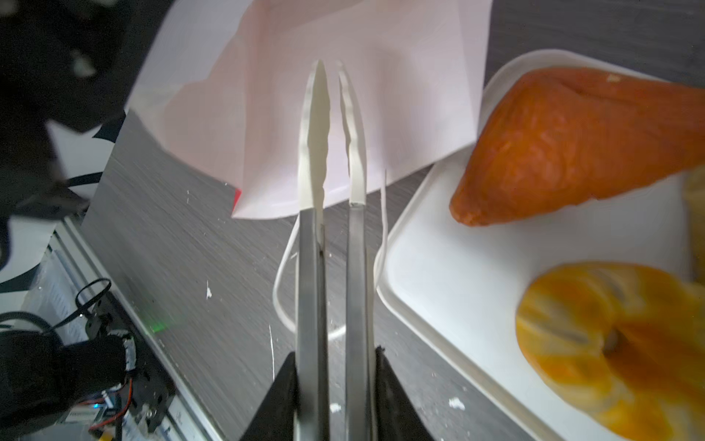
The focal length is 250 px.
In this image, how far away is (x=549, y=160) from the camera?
14.8 cm

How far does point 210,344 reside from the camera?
29.4 centimetres

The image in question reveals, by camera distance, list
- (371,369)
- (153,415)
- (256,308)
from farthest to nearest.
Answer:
1. (153,415)
2. (256,308)
3. (371,369)

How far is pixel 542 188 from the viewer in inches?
6.01

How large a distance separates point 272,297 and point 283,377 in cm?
19.9

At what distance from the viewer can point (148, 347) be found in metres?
0.33

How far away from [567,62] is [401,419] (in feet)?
0.79

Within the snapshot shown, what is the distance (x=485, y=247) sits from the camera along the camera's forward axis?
0.632 feet

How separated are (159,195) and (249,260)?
19.2cm

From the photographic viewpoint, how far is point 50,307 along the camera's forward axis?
1.425 feet

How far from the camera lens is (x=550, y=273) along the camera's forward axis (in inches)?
6.76

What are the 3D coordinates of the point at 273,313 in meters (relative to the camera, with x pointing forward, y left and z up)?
(0.264, 0.068, -0.090)

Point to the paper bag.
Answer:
(419, 96)

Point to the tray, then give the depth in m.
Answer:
(439, 275), 0.203 m

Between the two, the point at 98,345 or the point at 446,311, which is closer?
the point at 446,311

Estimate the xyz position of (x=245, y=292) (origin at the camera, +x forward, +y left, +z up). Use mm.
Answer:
(281, 104, -73)

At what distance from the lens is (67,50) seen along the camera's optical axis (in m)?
0.08

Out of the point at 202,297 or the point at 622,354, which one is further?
the point at 202,297
